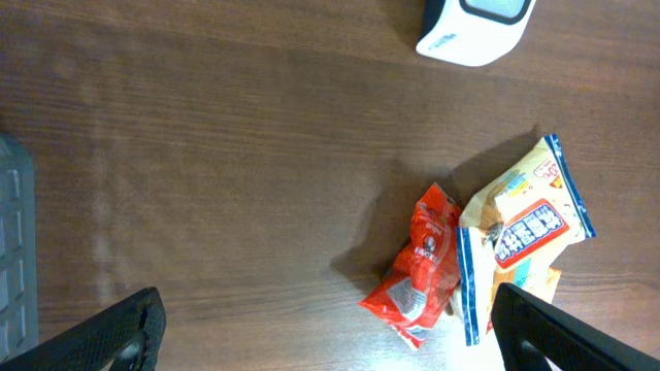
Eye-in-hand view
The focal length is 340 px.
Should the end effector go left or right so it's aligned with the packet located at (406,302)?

right

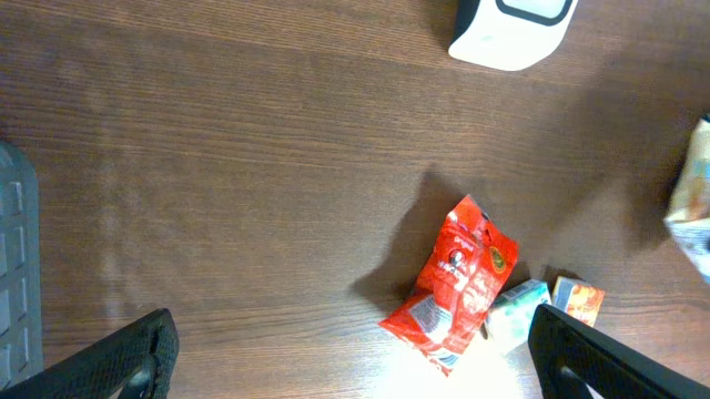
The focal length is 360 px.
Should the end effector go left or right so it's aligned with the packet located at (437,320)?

right

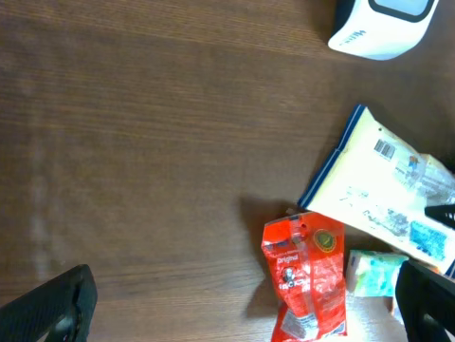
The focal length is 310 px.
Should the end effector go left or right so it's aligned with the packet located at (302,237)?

right

